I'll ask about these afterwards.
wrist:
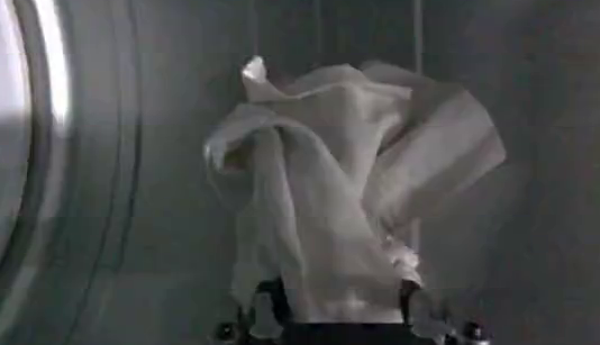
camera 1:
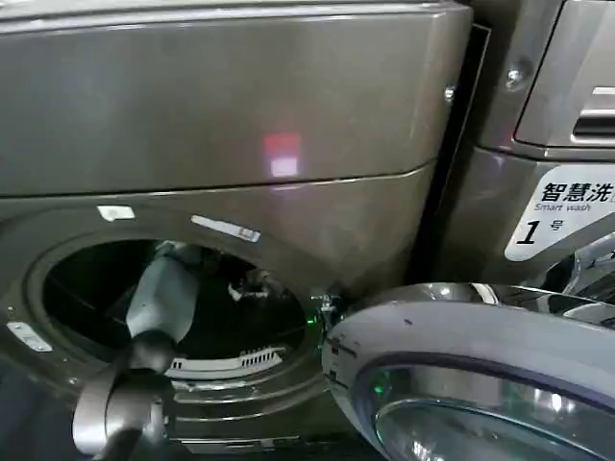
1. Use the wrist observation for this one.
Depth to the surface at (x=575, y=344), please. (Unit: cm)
21.6
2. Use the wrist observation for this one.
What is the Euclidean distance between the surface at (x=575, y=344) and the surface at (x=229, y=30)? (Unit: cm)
29.7
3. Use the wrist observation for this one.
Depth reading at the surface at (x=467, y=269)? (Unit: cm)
23.9
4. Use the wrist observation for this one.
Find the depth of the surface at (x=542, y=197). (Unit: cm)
23.8
